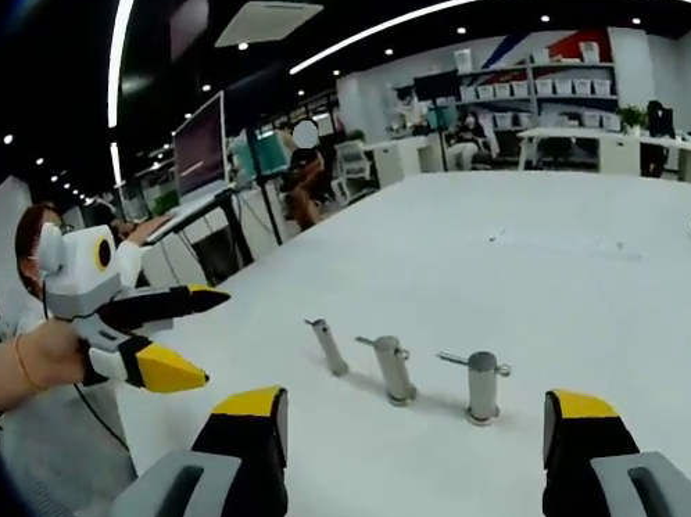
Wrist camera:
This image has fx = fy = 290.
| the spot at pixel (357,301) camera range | 40 centimeters |
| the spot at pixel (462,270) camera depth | 39 centimeters |
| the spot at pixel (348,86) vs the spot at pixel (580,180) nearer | The spot at pixel (580,180) |
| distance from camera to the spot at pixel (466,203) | 66 centimeters |
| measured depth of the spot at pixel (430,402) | 22 centimeters |
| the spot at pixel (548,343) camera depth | 22 centimeters |
